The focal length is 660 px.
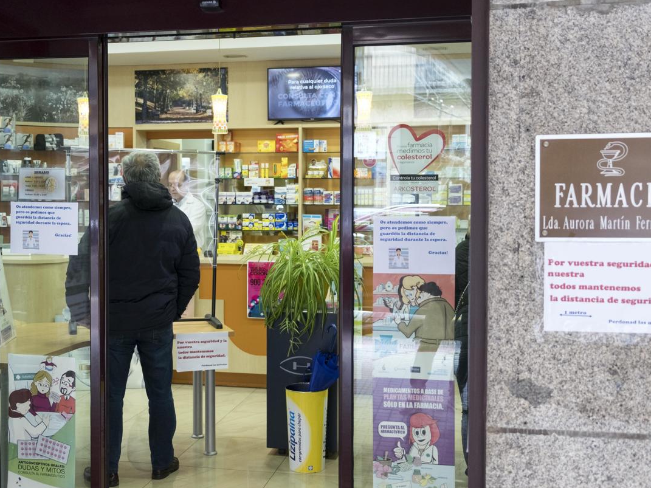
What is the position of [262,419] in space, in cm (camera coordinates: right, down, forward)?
(-47, 132, 497)

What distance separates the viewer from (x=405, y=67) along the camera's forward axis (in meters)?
2.74

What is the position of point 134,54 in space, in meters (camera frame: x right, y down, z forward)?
(-2.12, -2.10, 7.29)

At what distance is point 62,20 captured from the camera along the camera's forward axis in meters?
2.89

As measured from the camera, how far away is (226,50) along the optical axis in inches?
273

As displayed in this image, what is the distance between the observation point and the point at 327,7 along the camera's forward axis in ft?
8.79

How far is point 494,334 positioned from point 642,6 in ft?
2.19

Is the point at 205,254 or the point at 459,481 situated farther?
the point at 205,254

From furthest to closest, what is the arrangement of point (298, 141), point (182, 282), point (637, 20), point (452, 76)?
point (298, 141), point (182, 282), point (452, 76), point (637, 20)

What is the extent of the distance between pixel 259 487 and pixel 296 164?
14.4 ft

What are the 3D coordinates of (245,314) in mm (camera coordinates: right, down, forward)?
(-696, 616, 5753)

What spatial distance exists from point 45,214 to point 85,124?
448mm

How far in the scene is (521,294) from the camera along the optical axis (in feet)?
4.08

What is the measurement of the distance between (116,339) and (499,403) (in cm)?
286

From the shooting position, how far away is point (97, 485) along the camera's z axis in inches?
117

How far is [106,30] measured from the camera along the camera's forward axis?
2.85m

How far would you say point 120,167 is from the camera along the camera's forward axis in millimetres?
5628

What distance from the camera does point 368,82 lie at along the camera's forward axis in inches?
108

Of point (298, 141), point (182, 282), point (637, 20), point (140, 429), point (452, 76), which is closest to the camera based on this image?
point (637, 20)

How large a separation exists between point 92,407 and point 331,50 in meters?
5.11

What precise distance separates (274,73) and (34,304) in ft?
15.9

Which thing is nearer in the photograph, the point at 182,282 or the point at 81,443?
the point at 81,443

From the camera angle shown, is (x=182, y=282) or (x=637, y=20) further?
(x=182, y=282)
